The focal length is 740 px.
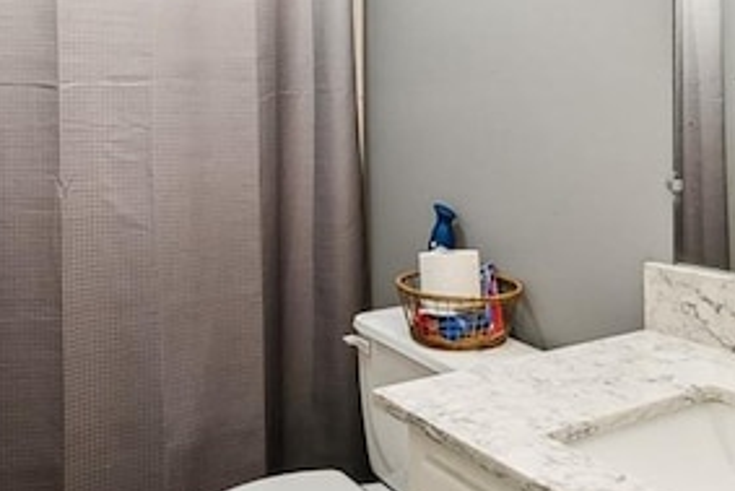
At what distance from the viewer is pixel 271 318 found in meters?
1.89

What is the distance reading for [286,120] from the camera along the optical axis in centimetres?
179

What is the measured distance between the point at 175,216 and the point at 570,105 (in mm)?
875

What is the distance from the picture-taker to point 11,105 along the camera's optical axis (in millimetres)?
1455

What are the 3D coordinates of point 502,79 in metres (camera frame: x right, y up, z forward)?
(0.27, 0.34, 1.48)

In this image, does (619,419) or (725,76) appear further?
(725,76)

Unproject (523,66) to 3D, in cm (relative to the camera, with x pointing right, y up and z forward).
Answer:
(31, 36, 143)

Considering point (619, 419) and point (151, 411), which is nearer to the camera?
point (619, 419)

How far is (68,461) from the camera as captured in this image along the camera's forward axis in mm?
1601

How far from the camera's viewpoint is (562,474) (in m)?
0.75

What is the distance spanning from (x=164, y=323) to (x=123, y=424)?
0.73 feet

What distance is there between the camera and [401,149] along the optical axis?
5.97 ft

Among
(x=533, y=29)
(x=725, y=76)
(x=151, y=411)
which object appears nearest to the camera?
(x=725, y=76)

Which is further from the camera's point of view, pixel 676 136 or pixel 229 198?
pixel 229 198

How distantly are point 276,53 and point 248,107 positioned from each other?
182 millimetres

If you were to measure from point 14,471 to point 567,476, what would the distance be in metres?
1.27

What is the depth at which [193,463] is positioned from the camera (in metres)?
1.75

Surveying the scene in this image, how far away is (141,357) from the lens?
1.64 meters

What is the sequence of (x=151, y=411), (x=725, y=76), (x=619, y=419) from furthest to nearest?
(x=151, y=411), (x=725, y=76), (x=619, y=419)

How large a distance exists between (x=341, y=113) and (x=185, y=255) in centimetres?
52

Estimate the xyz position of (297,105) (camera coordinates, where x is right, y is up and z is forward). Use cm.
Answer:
(-17, 35, 178)

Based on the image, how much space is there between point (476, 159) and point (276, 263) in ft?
1.93

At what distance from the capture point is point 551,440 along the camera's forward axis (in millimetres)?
835
